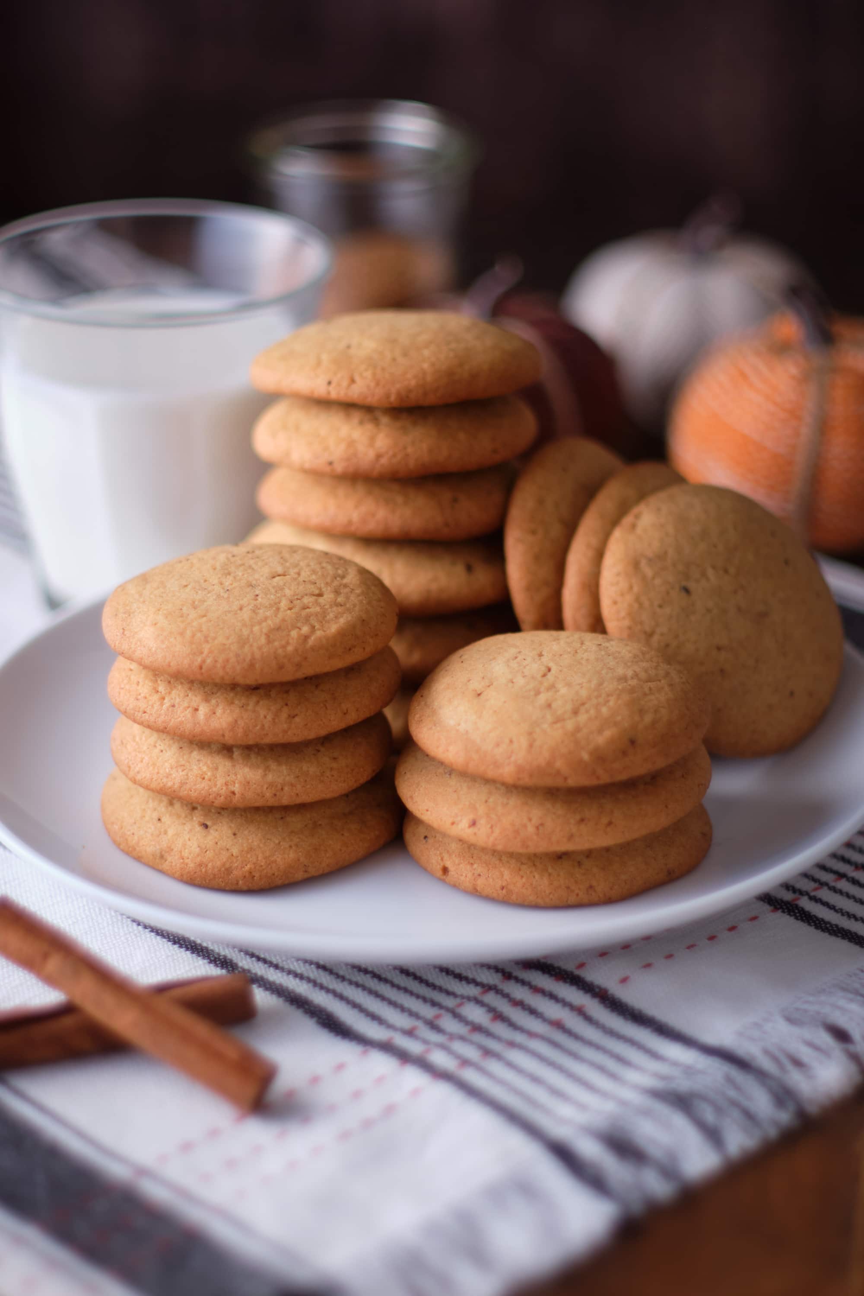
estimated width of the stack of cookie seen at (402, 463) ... 6.8cm
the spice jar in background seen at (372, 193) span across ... 6.3cm
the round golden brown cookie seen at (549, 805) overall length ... 6.2cm
